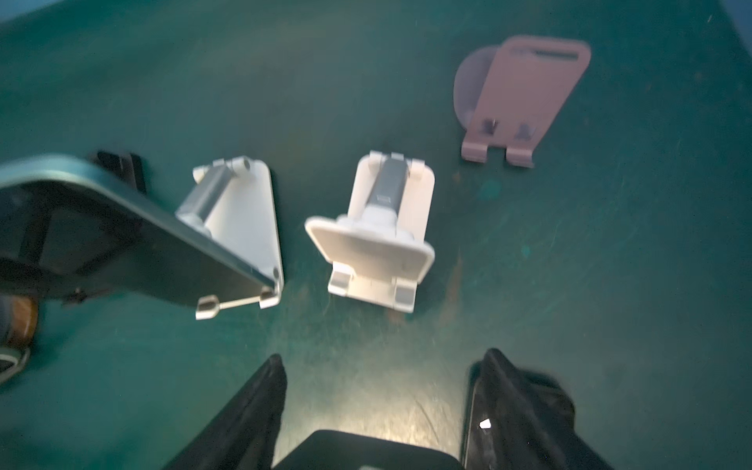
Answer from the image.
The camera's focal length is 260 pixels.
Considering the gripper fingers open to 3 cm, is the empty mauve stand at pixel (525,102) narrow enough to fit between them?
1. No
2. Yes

1

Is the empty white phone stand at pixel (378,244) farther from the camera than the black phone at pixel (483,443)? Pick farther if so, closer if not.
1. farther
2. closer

2

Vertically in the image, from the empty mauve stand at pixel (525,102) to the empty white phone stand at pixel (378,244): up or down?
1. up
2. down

2

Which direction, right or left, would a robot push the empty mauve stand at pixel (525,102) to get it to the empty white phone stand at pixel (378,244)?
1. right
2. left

2

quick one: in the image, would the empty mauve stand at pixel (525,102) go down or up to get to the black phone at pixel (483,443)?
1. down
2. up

1

